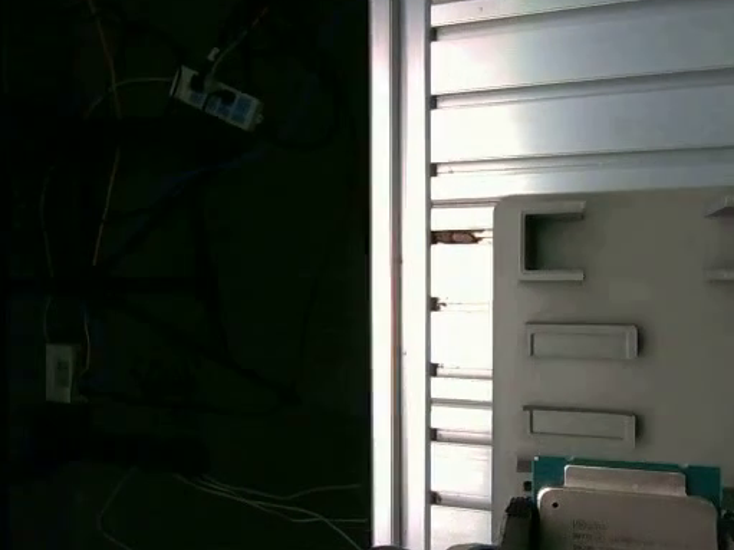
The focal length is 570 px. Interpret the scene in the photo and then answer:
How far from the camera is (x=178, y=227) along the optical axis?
1.275 m

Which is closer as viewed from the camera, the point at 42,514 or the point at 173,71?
the point at 173,71

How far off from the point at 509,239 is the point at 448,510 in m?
0.163

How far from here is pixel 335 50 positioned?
116.1 centimetres

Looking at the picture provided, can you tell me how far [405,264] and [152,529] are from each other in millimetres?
1247

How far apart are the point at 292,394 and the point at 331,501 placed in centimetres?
24.1

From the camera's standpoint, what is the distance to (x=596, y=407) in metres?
0.297

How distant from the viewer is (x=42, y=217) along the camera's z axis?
1.403m

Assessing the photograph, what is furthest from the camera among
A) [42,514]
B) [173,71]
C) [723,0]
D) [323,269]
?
[42,514]

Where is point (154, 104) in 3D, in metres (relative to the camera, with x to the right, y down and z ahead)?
(-0.470, -0.377, 1.288)

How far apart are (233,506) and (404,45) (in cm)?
115.4

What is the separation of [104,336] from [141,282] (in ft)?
0.566

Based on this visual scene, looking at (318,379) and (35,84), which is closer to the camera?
(318,379)

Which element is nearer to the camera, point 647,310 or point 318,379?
point 647,310

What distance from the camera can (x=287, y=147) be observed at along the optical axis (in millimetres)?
1193

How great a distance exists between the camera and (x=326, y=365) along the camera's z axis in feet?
3.842

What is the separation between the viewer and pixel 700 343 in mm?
282

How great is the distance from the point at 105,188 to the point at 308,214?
1.693 feet

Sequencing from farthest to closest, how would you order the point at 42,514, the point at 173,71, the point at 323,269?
the point at 42,514, the point at 173,71, the point at 323,269

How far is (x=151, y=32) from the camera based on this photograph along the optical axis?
4.229 feet

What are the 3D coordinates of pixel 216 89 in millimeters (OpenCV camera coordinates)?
(-320, -393, 1239)

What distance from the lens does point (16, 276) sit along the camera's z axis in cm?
142.7

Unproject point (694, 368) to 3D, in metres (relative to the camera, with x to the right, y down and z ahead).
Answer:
(0.167, 0.047, 0.283)
